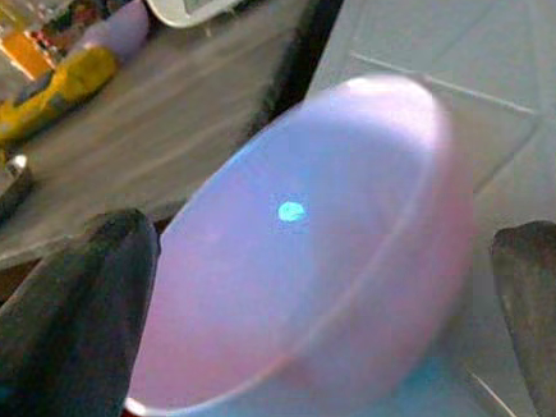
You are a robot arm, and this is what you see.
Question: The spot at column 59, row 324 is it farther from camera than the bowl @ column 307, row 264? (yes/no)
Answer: no

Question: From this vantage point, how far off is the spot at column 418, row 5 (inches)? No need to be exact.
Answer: 16

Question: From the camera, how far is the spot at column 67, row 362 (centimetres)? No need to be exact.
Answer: 6

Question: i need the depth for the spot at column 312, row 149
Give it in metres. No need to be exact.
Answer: 0.23

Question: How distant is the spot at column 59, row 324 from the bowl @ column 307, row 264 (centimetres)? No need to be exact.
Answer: 17

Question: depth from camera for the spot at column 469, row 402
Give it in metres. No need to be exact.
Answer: 0.16

